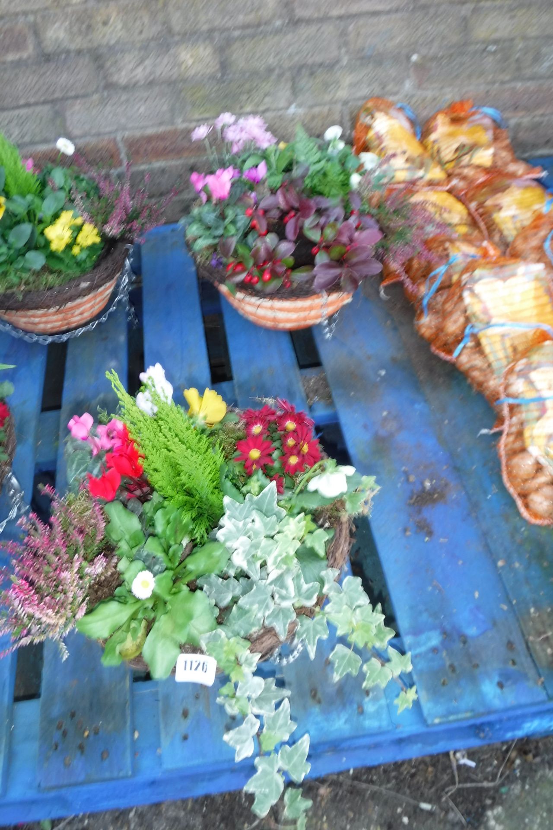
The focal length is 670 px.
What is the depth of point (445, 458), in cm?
123.7
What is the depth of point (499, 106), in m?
1.577
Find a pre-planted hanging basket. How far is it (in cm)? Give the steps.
Location: (277, 305)
Endpoints: (199, 274), (333, 314)
Size in the image = √((333 - 199)² + (314 - 274)²) = 140 px
Physical size ≈ 27.2 cm
Distance = focal length × physical size / size in the image = 670 × 27.2 / 140 = 130.2 cm
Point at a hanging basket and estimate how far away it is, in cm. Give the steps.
Location: (269, 635)
Endpoints: (138, 670), (351, 543)
Size in the image = √((351 - 138)² + (670 - 543)²) = 248 px
Physical size ≈ 38.2 cm
Distance = focal length × physical size / size in the image = 670 × 38.2 / 248 = 103.2 cm
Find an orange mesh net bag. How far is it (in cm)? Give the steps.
Location: (472, 140)
Endpoints: (426, 122), (542, 171)
Size in the image = √((542 - 426)² + (171 - 122)²) = 126 px
Physical size ≈ 28.1 cm
Distance = focal length × physical size / size in the image = 670 × 28.1 / 126 = 149.4 cm
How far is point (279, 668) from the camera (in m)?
1.078
